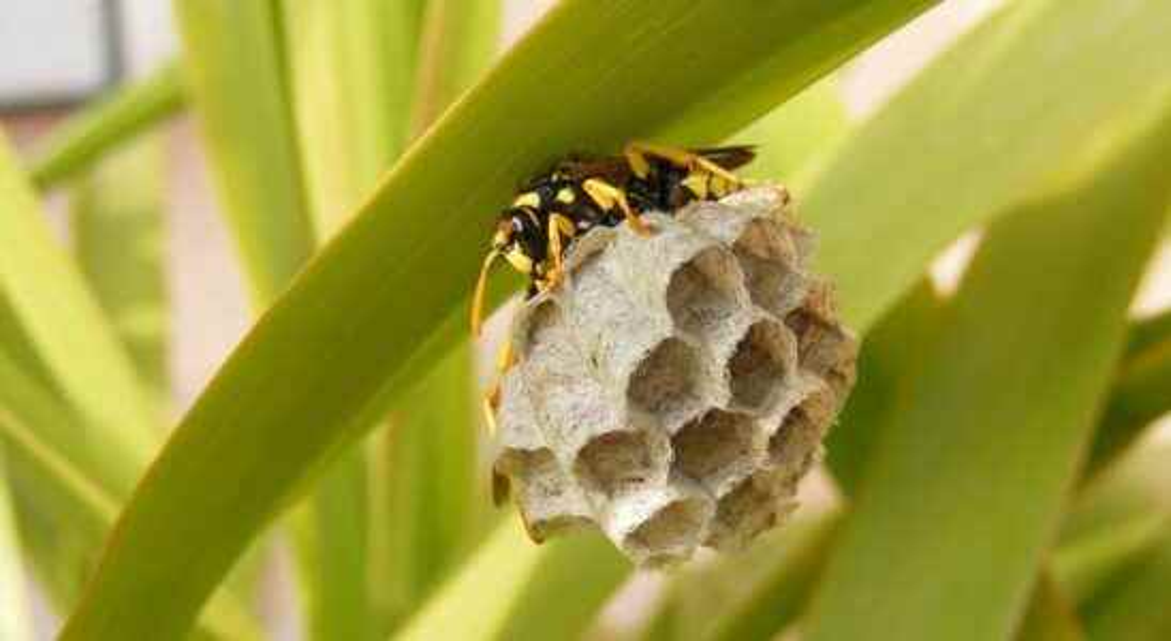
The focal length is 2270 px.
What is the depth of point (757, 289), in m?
0.139
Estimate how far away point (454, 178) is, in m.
0.131
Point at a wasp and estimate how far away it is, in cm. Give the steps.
Pixel: (592, 208)
Endpoints: (473, 327), (751, 148)
Size in pixels = sqrt((751 - 473)^2 + (327 - 148)^2) = 331 px
Real size: about 2.0 cm
Distance = focal length * real size / size in pixels = 2270 * 2.0 / 331 = 13.7 cm
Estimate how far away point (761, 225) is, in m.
0.138
